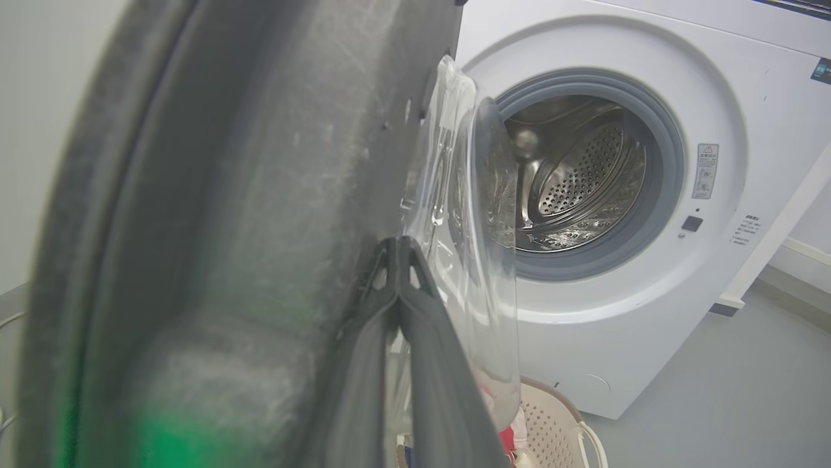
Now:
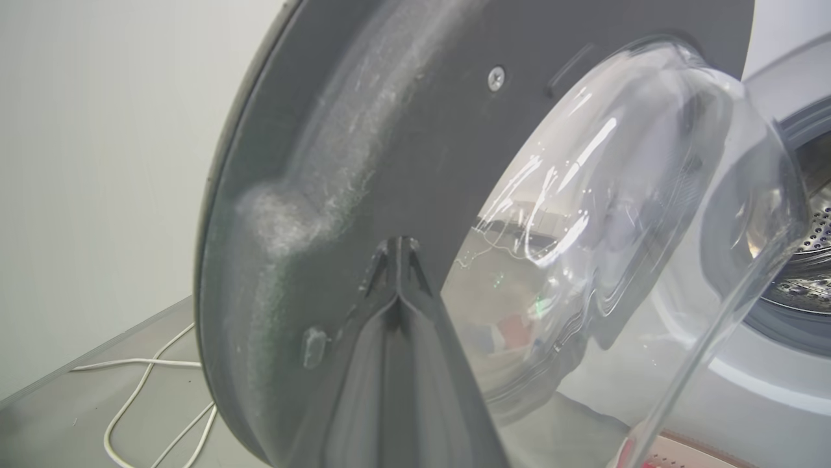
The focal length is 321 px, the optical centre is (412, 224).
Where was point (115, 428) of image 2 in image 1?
out of view
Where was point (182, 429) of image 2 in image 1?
out of view
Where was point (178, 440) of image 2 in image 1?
out of view
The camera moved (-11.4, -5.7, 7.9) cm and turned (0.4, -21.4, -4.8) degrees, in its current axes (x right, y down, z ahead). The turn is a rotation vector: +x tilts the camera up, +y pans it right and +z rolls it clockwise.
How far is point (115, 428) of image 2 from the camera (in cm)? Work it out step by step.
Same point in image 1: out of view, so can't triangulate
Estimated depth ≈ 55.5 cm
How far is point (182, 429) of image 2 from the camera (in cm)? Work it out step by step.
Same point in image 1: out of view, so can't triangulate
Estimated depth ≈ 56.4 cm
